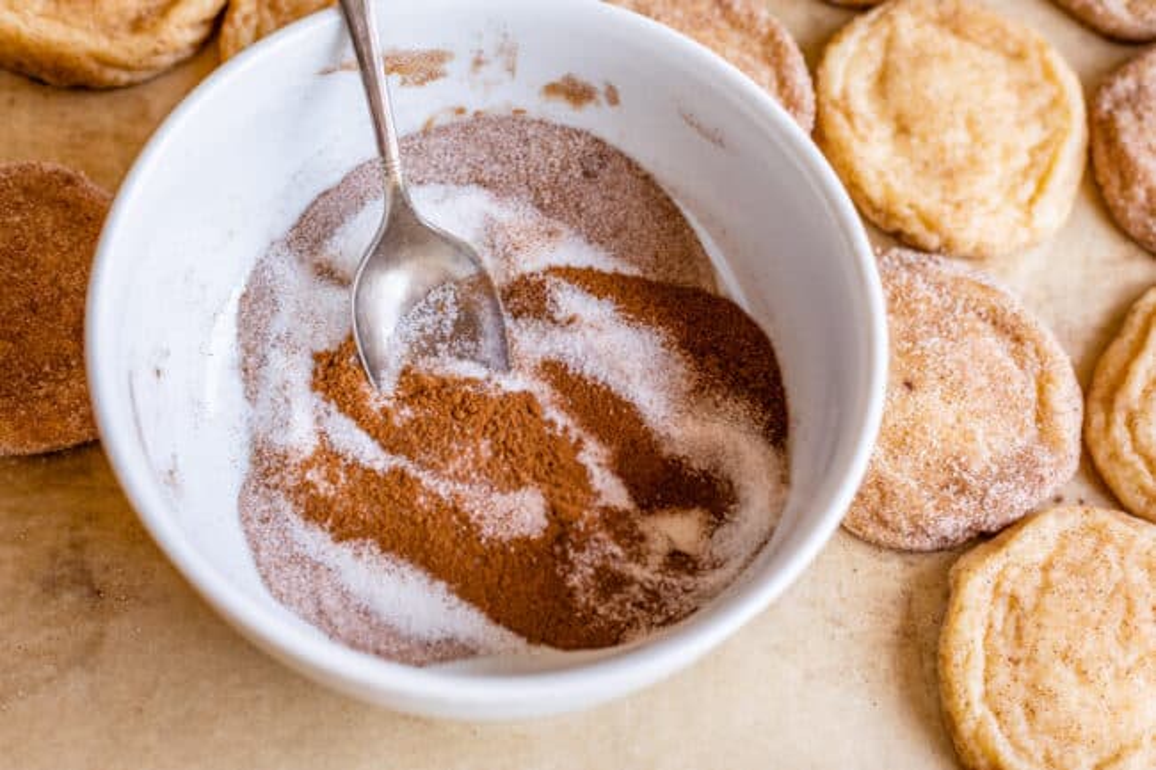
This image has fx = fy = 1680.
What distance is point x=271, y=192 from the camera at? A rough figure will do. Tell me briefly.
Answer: The depth of point x=271, y=192 is 38 cm.
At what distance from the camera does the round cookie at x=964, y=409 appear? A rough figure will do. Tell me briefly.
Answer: The round cookie at x=964, y=409 sits 40 cm from the camera.
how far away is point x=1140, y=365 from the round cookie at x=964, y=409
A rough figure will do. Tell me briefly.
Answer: The real-world distance between the round cookie at x=964, y=409 and point x=1140, y=365 is approximately 5 cm.
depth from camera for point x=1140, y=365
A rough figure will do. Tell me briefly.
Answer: The distance between the lens and point x=1140, y=365 is 41 cm.
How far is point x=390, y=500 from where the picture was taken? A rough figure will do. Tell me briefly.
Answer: The distance from the camera to point x=390, y=500 is 36 cm.
